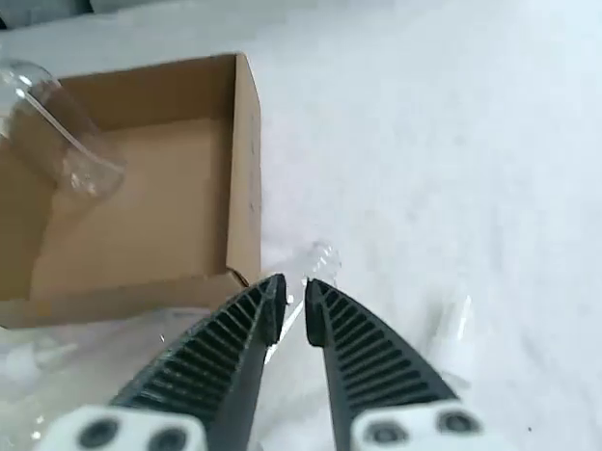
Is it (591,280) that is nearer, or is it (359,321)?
(359,321)

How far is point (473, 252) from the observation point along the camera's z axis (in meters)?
0.296

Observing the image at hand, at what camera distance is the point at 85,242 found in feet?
1.122

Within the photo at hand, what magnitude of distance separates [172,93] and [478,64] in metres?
0.272

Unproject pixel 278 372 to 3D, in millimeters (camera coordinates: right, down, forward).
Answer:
(-14, 91, 268)

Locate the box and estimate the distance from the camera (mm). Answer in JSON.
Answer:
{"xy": [140, 197], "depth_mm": 358}

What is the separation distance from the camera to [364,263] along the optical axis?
0.301 metres

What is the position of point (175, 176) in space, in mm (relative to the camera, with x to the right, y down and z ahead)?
(-104, -40, 363)

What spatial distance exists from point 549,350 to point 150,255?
278 millimetres

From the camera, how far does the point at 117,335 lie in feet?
0.939

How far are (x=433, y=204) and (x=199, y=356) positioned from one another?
25.4 centimetres

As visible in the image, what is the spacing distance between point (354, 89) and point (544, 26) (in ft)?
0.649

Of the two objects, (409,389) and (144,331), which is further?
(144,331)

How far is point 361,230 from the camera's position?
1.028 ft

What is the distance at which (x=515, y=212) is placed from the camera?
306 millimetres

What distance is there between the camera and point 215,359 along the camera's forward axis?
0.098m

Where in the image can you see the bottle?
(62, 130)

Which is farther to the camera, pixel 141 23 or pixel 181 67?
pixel 141 23

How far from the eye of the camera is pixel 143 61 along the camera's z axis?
1.455ft
